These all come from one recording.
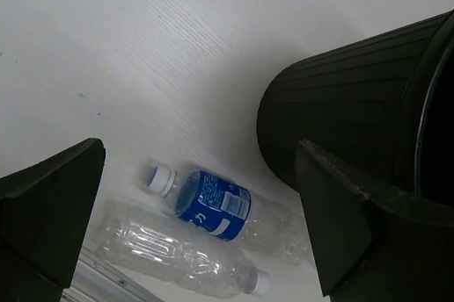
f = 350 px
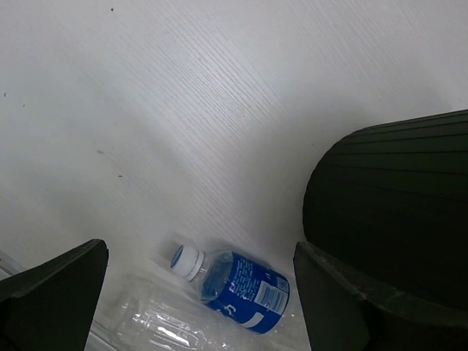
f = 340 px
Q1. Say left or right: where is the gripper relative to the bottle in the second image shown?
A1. right

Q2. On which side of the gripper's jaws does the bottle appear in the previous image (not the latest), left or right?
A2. left

